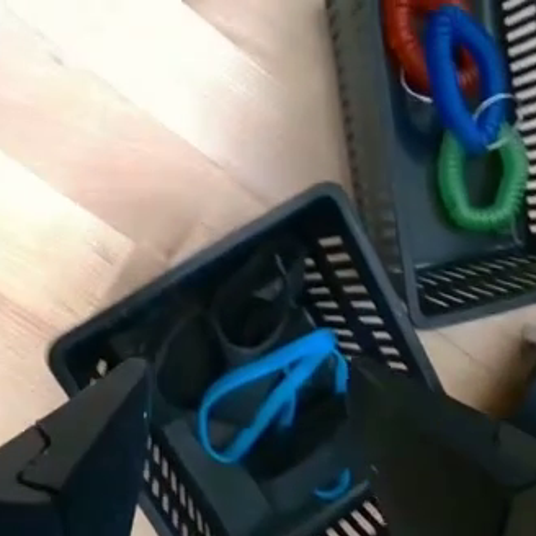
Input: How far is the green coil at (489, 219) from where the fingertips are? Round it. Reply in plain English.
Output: From the fingertips, the distance to the green coil at (489, 219) comes to 19 cm.
